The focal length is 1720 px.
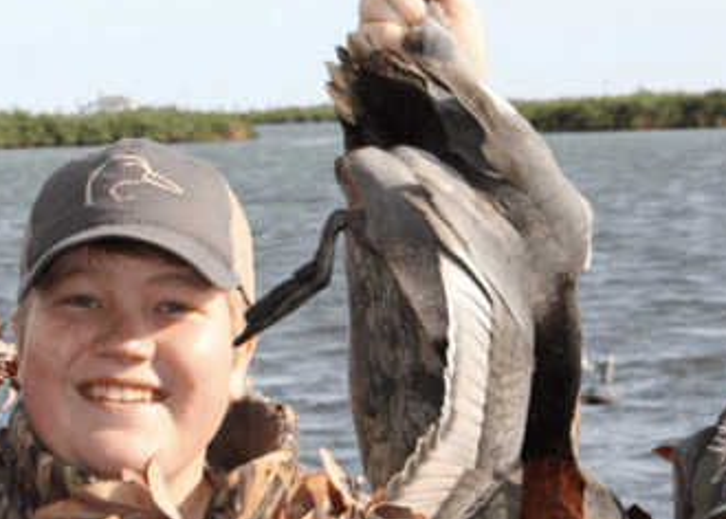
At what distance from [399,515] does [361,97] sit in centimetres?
56

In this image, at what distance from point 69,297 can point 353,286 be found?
17.4 inches

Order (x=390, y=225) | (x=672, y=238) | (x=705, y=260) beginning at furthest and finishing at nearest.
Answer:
(x=672, y=238)
(x=705, y=260)
(x=390, y=225)

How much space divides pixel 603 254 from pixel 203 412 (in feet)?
103

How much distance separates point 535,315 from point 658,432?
1147 cm

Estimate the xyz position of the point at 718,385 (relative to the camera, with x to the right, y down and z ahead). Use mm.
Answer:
(3352, 1200, 16418)

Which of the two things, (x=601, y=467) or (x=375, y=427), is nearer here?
(x=375, y=427)

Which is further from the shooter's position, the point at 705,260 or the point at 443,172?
the point at 705,260

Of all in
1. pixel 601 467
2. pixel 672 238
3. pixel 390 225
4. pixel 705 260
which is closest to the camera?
pixel 390 225

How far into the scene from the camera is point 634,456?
40.2 feet

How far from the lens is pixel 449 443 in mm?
2237

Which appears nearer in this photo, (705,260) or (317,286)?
(317,286)

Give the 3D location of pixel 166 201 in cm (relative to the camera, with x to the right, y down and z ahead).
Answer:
(-29, -9, 251)

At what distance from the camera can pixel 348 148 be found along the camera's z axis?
239 cm

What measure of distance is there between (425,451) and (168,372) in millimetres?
457

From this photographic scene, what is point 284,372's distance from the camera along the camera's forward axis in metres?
15.6

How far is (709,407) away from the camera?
15148mm

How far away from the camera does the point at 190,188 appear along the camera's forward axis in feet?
8.46

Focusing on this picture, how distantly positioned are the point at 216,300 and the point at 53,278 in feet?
0.80

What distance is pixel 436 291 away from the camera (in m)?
2.20

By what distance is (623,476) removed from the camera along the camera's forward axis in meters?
11.3

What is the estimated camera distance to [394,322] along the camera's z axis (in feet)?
7.51

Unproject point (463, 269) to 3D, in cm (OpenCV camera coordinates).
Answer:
(13, 1, 219)
